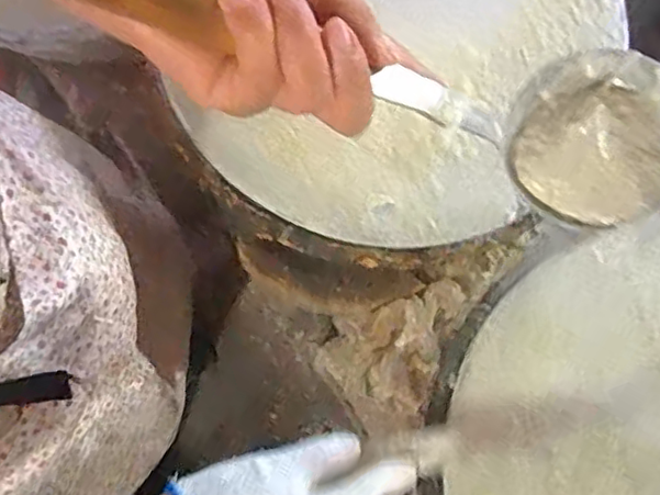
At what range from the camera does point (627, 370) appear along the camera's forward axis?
51.7 centimetres

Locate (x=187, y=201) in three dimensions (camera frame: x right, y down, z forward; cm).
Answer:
(-30.6, -9.4, 145.0)

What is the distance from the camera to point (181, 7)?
0.257 metres

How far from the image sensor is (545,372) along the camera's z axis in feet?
1.685

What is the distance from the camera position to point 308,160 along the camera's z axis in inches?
21.56

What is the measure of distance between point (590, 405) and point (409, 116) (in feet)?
0.878

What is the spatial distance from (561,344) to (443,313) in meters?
0.362

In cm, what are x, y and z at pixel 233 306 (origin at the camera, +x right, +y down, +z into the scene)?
(-20.7, 13.0, 142.9)

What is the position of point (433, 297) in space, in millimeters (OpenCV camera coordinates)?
(136, 69, 888)

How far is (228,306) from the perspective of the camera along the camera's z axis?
1.433 metres

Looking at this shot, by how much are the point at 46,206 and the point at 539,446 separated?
0.393m

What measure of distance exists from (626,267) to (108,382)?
0.426 m

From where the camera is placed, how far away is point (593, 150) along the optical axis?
36.5cm

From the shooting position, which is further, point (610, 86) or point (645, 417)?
point (645, 417)

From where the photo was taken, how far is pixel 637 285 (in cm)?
53.7

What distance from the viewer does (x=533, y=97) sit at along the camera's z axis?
0.383m

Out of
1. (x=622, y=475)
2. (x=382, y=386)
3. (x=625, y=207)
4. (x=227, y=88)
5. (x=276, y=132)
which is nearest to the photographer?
(x=227, y=88)

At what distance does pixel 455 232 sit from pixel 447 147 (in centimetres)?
7.1

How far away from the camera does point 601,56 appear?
0.373 metres

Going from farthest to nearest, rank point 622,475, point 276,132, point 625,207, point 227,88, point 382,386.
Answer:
point 382,386 > point 276,132 > point 622,475 > point 625,207 > point 227,88

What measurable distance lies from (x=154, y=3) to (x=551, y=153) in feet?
0.723

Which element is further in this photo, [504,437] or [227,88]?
[504,437]
